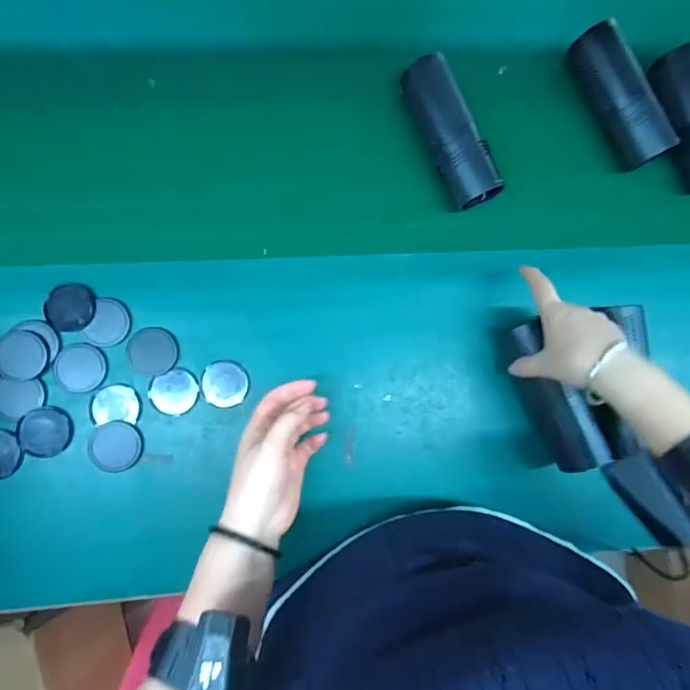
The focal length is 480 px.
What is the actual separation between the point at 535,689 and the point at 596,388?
27.5 cm

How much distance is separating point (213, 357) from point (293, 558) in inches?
8.75

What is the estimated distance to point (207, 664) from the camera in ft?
0.94

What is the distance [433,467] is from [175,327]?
0.32 m

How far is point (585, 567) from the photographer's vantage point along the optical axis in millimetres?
427

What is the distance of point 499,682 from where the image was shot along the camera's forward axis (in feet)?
0.61

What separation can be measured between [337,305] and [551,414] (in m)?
0.26

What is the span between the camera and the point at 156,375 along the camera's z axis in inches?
19.71

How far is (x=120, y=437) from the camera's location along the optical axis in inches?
19.45

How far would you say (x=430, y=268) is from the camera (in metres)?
0.54

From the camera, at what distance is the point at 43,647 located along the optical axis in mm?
802

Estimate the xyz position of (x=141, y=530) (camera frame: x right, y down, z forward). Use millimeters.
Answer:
(-210, 190, 489)

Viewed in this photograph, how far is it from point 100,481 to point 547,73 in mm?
684

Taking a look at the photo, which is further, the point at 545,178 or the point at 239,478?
the point at 545,178

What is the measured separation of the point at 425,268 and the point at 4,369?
1.494 ft

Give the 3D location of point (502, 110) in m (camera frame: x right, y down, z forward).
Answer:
(0.195, -0.291, 0.589)

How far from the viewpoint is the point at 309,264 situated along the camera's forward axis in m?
0.55

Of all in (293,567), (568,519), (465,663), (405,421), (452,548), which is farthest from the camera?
(568,519)

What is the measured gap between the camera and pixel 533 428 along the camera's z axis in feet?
1.71

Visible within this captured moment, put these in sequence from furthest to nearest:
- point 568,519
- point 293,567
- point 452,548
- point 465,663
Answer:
point 568,519 > point 293,567 > point 452,548 > point 465,663

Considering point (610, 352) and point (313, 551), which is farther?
point (313, 551)

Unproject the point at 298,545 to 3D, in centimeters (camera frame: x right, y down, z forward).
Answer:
(-4.7, 20.3, 48.1)

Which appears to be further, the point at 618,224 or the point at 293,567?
the point at 618,224
